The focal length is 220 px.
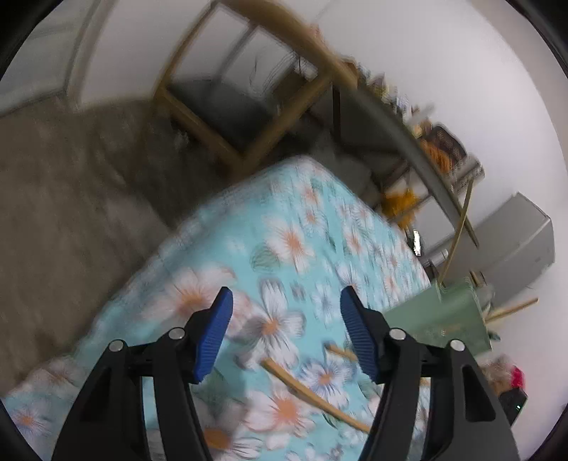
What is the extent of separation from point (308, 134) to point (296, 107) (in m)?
0.91

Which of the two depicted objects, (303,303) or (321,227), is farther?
(321,227)

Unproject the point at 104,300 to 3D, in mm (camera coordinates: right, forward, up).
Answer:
(-492, 432, -170)

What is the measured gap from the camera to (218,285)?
0.15 metres

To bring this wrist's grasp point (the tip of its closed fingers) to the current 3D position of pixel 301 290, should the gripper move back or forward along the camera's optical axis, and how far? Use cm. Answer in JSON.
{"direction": "forward", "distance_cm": 6.9}

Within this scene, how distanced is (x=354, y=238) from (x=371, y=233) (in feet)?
0.24

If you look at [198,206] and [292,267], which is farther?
[198,206]

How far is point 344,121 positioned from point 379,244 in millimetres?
1372

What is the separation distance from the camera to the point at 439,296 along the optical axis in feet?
0.60

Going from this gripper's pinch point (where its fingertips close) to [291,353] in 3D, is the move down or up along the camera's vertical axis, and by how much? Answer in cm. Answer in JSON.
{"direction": "down", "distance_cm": 5.6}

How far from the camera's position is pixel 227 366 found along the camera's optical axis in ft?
0.39

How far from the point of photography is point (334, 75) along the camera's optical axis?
321mm

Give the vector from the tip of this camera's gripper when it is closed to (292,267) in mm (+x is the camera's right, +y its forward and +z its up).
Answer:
(8, 78, 8)

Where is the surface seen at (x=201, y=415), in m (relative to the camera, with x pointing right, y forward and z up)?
(-0.048, 0.088, -0.101)

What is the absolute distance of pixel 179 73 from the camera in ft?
3.29

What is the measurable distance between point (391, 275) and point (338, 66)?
40.7cm

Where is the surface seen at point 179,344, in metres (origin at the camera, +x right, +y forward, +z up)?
(-0.039, 0.067, -0.039)

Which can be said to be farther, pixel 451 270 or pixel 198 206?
pixel 451 270

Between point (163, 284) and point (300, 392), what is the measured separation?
5.15 inches

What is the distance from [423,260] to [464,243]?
156.7 centimetres

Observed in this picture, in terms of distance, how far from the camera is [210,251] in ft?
0.55

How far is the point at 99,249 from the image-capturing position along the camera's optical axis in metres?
0.48

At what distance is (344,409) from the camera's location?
0.498 ft

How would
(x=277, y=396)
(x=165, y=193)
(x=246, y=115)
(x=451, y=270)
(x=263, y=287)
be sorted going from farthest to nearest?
1. (x=451, y=270)
2. (x=165, y=193)
3. (x=246, y=115)
4. (x=263, y=287)
5. (x=277, y=396)

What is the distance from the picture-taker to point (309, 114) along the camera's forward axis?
1.49 meters

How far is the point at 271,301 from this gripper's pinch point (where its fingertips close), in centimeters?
4.0

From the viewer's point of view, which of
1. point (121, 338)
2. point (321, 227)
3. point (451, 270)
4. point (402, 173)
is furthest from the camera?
point (451, 270)
